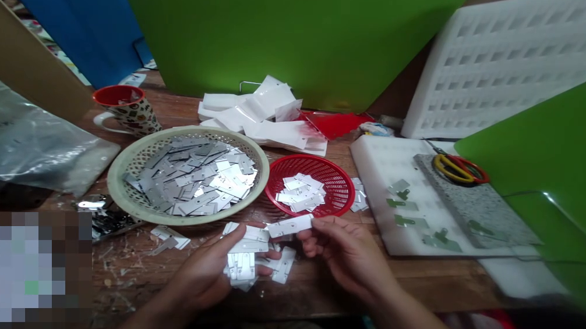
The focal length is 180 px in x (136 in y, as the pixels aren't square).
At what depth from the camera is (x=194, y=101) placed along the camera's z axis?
0.501 m

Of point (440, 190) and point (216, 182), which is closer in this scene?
point (216, 182)

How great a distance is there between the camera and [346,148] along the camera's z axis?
1.727 feet

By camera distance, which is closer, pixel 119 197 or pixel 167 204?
pixel 119 197

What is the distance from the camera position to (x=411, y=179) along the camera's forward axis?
1.366 ft

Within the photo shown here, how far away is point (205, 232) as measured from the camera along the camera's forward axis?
0.995ft

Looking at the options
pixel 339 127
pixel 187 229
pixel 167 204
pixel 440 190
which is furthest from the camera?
pixel 339 127

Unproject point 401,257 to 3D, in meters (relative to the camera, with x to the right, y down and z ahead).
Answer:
(0.199, 0.231, 0.363)

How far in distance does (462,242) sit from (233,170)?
0.419 m

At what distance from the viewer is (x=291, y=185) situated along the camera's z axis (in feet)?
1.279

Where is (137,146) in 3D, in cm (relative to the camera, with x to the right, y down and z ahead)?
(-25.4, -4.0, 27.4)

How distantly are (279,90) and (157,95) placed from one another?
0.344 metres

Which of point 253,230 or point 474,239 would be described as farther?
point 474,239

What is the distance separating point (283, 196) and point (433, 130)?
0.477m

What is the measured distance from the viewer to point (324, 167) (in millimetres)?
396

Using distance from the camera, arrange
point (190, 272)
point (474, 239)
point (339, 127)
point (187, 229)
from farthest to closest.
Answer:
point (339, 127)
point (474, 239)
point (187, 229)
point (190, 272)

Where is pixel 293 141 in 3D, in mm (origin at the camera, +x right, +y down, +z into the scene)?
(-1, -71, 426)

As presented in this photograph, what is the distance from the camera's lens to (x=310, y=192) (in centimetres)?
38.6

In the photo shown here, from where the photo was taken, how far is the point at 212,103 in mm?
449

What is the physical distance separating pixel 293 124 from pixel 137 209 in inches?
14.86

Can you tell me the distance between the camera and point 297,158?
0.378 meters

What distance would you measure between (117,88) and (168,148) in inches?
7.11

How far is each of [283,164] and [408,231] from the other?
0.261m
